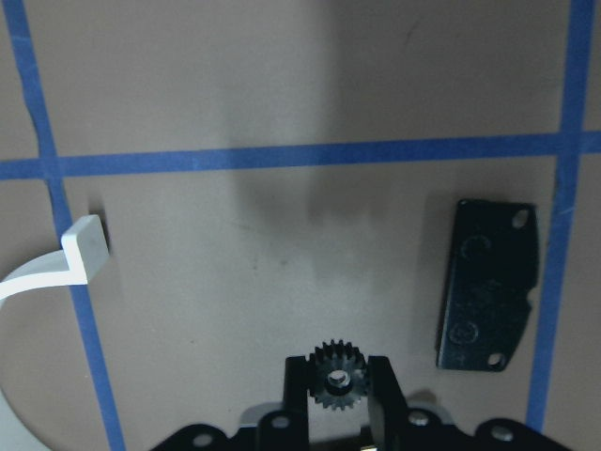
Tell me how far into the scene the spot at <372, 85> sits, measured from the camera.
19.2 cm
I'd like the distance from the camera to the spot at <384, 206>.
20.9 cm
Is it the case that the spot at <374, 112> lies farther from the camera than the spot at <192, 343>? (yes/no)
No
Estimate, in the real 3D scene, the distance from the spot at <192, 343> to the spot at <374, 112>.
15.4 cm
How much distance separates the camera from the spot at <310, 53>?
18.9 cm
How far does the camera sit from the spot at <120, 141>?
20.5 cm
